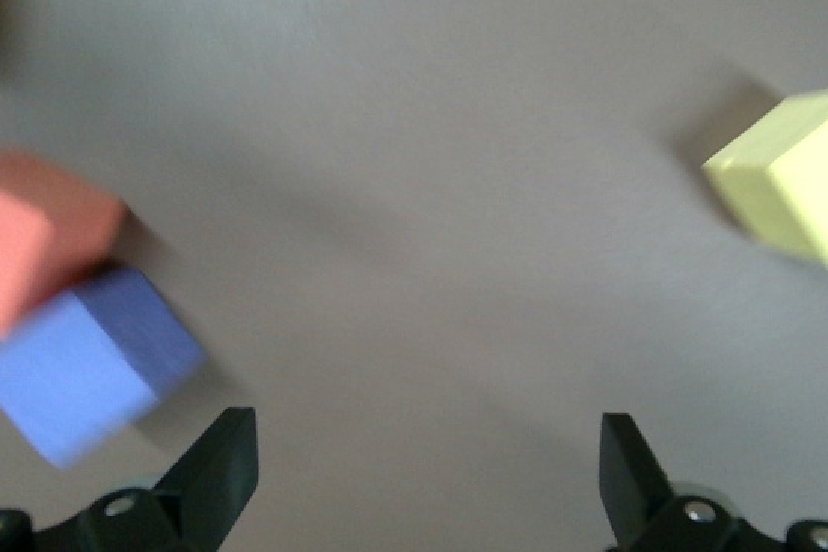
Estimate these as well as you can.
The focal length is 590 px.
The pink block at pixel <47, 223>: lateral and vertical shift needed to align the TCP? Round it. Left by 17 centimetres and up by 5 centimetres.
After going 5.7 centimetres forward, am I still short of the purple block at pixel <94, 359>? Return a boolean. True
Give the along-axis distance from the fingertip plane to the pink block at pixel <47, 223>. Round it. 9 centimetres.
Work out how far left or right the purple block at pixel <94, 359> is from the claw. Round it. Left by 16 centimetres.
